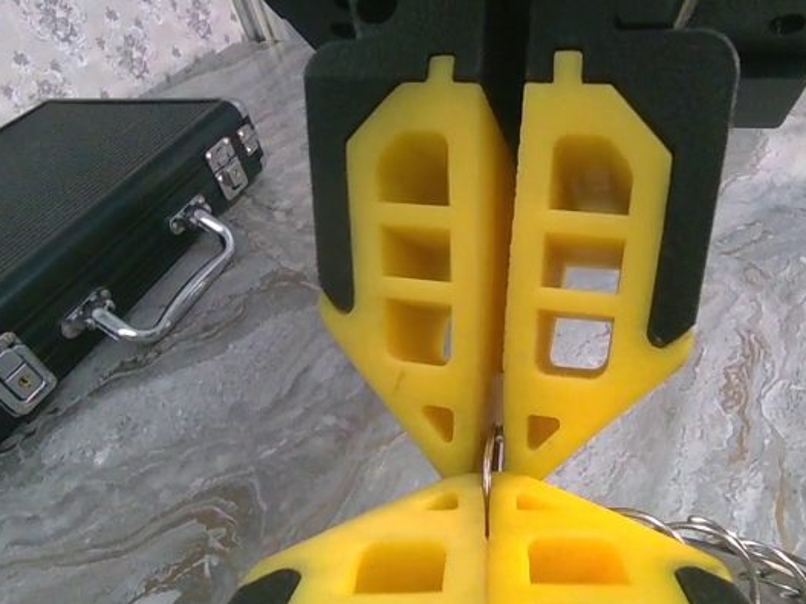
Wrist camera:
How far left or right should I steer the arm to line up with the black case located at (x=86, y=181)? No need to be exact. 25 centimeters to the left
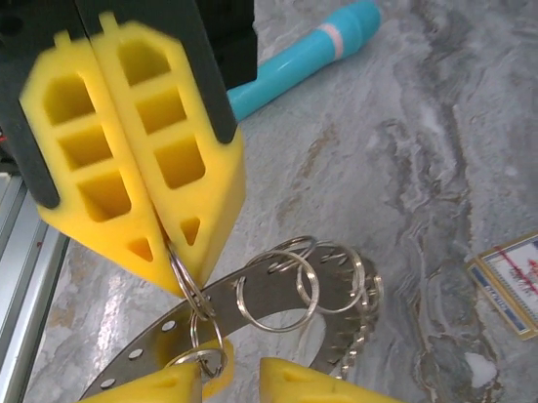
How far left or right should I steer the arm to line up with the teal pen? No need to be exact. 12 centimeters to the right
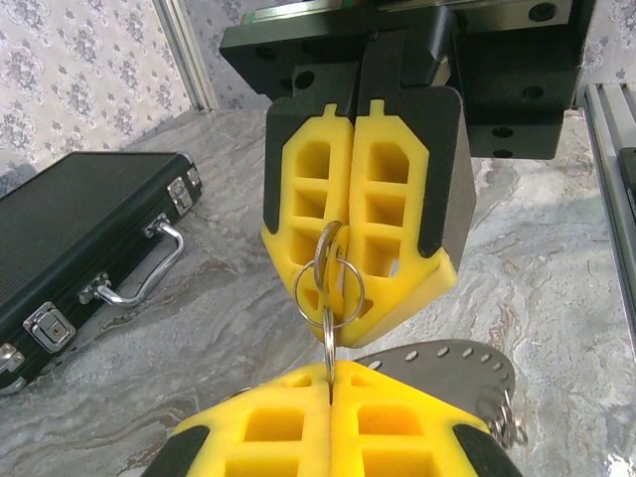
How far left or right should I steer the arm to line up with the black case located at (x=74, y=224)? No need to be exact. 25 centimeters to the left
